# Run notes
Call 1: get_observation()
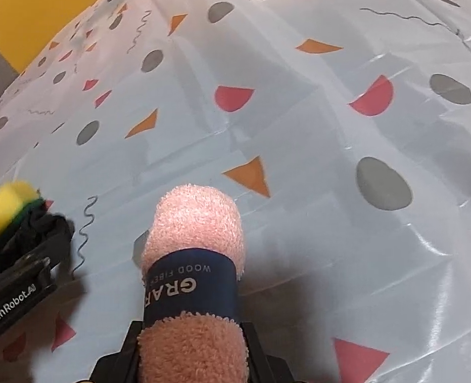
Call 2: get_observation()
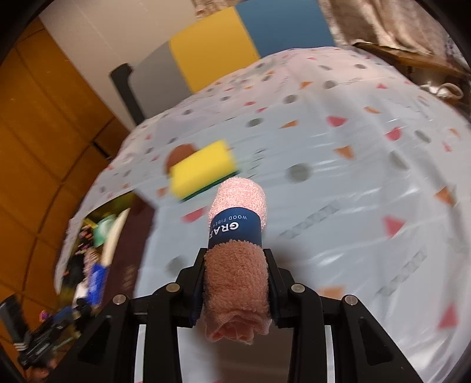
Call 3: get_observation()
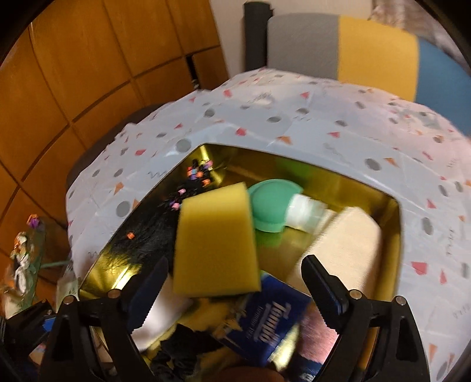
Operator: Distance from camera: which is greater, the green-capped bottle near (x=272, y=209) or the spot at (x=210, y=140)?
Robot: spot at (x=210, y=140)
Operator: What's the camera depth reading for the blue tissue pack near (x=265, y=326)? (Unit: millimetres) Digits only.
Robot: 117
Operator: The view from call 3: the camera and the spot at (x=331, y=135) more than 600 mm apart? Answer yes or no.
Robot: No
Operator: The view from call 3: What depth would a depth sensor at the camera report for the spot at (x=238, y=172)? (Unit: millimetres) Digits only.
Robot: 265
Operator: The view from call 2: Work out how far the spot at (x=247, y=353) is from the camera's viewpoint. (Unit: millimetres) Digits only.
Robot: 125
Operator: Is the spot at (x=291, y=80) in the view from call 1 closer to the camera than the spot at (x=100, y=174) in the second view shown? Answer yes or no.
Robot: Yes
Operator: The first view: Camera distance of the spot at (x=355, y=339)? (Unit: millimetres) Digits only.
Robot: 120
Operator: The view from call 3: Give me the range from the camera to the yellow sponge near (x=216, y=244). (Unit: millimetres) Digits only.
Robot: 146
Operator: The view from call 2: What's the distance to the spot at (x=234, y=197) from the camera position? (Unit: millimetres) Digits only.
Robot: 122
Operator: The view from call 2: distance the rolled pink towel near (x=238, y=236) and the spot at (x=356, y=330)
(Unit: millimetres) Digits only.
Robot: 76
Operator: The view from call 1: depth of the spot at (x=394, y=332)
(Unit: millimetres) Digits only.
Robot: 114
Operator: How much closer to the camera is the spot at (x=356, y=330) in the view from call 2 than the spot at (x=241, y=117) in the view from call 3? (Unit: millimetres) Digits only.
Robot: 339
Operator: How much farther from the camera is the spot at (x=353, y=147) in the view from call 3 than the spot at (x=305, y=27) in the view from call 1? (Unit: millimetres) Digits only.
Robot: 50
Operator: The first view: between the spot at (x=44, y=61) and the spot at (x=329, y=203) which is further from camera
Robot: spot at (x=44, y=61)
